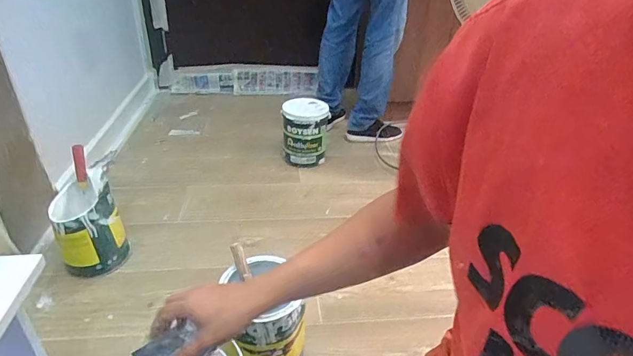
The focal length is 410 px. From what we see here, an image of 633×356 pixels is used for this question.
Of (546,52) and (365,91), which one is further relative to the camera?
(365,91)

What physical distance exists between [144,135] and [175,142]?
0.420 ft

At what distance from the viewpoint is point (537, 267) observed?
219 millimetres

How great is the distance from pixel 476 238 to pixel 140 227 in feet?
3.67

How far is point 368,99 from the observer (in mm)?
1631

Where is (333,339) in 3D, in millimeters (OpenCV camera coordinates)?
(38, 361, 912)

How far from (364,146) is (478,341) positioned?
1.47m

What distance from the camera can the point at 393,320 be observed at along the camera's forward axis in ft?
3.19

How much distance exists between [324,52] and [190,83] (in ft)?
2.66

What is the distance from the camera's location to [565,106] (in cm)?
20.8

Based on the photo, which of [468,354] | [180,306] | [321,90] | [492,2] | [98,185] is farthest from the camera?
[321,90]

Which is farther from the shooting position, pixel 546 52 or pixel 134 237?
pixel 134 237

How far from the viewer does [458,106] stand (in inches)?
10.34

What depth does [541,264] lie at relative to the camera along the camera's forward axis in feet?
0.71

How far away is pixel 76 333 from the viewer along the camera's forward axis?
888mm

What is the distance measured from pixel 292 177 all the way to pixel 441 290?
670 mm

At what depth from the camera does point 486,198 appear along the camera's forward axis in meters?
0.25

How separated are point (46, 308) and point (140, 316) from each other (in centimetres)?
22.2

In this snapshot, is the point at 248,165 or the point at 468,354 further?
the point at 248,165

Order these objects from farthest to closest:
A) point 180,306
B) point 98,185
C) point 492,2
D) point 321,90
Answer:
point 321,90, point 98,185, point 180,306, point 492,2

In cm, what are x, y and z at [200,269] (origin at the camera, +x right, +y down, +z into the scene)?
(-31.0, 24.4, 108.0)

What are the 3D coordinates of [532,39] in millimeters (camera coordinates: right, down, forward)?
(119, -76, 225)

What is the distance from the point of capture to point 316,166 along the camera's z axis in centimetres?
154.3
